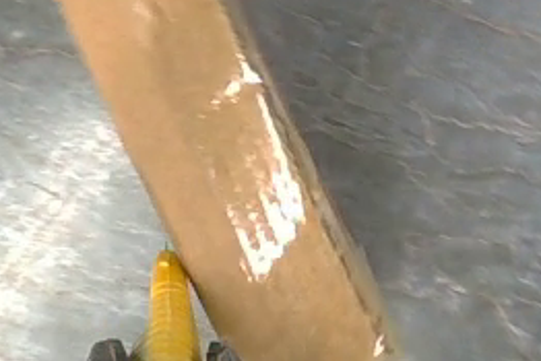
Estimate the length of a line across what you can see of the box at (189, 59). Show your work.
Physical size ~ 3.2 cm
Opposite edges: (104, 101), (247, 32)
Size in pixels = sqrt((247 - 104)**2 + (101 - 32)**2) = 159 px
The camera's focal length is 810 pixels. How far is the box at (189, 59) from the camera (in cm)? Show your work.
Distance from the camera = focal length * physical size / size in pixels = 810 * 3.2 / 159 = 16.3 cm
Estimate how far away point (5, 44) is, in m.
0.31
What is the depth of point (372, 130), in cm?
29.0
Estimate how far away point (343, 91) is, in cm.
29.0
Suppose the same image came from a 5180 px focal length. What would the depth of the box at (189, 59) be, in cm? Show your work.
Distance from the camera = focal length * physical size / size in pixels = 5180 * 3.2 / 159 = 104.3 cm
